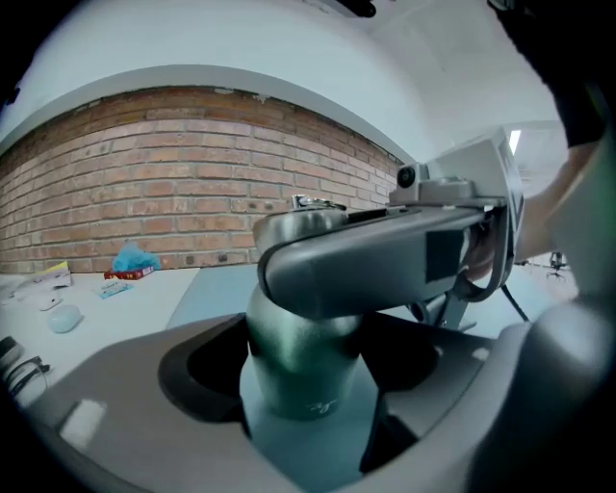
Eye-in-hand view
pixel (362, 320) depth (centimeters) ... 9.7
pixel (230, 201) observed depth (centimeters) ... 44.2
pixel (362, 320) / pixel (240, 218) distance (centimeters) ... 47.5
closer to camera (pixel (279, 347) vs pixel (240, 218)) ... pixel (279, 347)
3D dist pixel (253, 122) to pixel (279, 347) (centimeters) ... 66.1
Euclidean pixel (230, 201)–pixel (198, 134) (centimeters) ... 27.2
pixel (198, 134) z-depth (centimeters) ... 35.2
